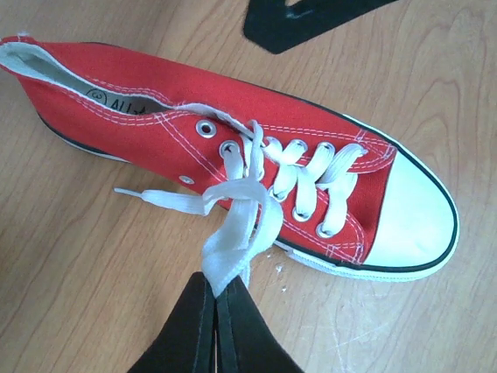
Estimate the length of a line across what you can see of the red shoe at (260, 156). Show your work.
True size: about 23.4 cm
Edges: (19, 36), (451, 252)
Apparent size = sqrt((451 - 19)^2 + (252 - 36)^2) = 483 px
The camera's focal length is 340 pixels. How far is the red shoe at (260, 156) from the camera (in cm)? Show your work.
Distance from the camera = focal length * true size / apparent size = 340 * 23.4 / 483 = 16.5 cm
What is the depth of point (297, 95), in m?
0.231
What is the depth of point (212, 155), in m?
0.159
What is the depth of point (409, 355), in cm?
20.6
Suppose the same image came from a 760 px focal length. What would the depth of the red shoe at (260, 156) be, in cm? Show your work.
Distance from the camera = focal length * true size / apparent size = 760 * 23.4 / 483 = 36.8 cm
